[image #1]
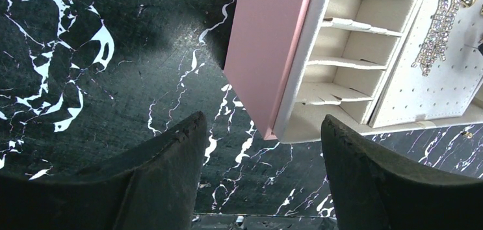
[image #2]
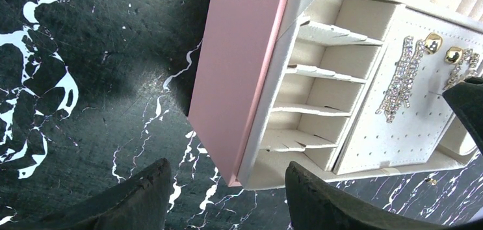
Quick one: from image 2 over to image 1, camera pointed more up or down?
down
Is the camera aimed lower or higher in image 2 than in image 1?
higher
